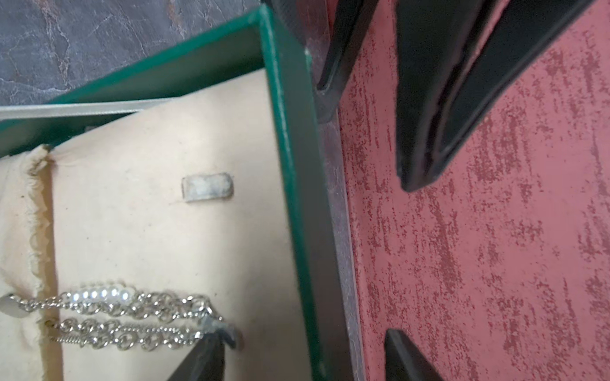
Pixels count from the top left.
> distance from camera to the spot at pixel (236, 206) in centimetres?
It's about 9.5 cm away.
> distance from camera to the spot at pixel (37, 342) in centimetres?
It's about 11.9 cm away.
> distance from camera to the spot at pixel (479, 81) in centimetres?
It's about 8.5 cm away.
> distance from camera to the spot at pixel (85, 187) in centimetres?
It's about 12.1 cm away.
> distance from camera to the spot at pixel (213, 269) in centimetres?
It's about 9.9 cm away.
